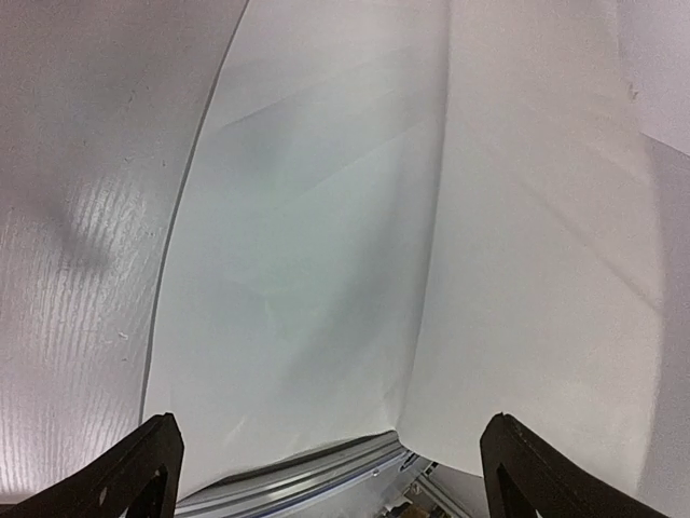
For this image, determine the depth of point (104,413). [metres] 0.139 m.
I'm wondering how far point (87,205) is from point (335,336). [metres] 0.172 m.
Between point (430,169) and point (87,205), which is further from where the shot was taken? Point (430,169).
Compare the depth of point (100,119) and point (267,222). Which is farther? Point (267,222).
So which is further, point (413,308) or point (335,336)? Point (413,308).
